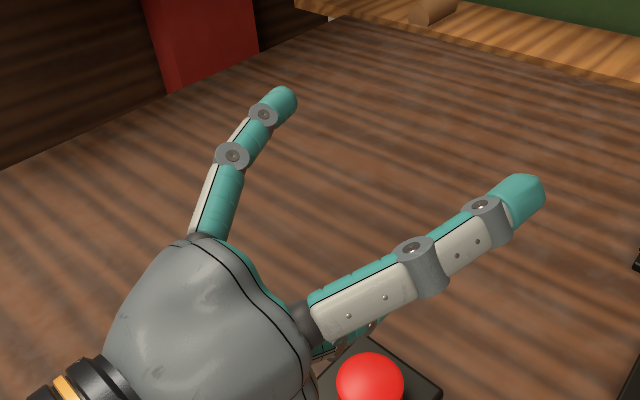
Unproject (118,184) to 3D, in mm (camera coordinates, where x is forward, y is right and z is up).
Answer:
(697, -287, 22)

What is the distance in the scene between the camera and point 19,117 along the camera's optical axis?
1039mm

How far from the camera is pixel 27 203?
26.62 inches

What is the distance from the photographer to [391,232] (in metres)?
0.589

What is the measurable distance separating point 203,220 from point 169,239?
1.324 ft

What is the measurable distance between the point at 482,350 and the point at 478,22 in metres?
0.792

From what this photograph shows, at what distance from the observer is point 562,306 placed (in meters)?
0.493

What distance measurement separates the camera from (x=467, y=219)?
0.618 ft

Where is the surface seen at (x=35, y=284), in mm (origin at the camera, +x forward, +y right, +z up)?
(560, -325, -97)

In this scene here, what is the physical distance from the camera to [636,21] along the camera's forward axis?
3.020ft

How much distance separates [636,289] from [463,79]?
0.487m

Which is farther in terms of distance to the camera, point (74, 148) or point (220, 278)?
point (74, 148)

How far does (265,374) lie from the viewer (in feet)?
0.557

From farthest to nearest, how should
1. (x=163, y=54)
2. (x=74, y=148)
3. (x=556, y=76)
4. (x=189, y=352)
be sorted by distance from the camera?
(x=163, y=54)
(x=556, y=76)
(x=74, y=148)
(x=189, y=352)

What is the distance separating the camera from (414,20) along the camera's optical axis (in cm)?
104.4

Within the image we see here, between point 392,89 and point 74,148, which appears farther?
point 392,89

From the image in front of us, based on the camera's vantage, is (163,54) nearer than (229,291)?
No

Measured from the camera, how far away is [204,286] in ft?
0.573

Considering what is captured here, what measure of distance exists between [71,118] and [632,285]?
111.7 centimetres

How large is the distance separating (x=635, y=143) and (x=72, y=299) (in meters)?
0.762

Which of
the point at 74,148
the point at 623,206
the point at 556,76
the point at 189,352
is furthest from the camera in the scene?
the point at 556,76

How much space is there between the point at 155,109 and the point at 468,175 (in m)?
0.542

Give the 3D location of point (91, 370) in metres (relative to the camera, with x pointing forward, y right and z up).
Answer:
(0.169, -0.079, -0.059)
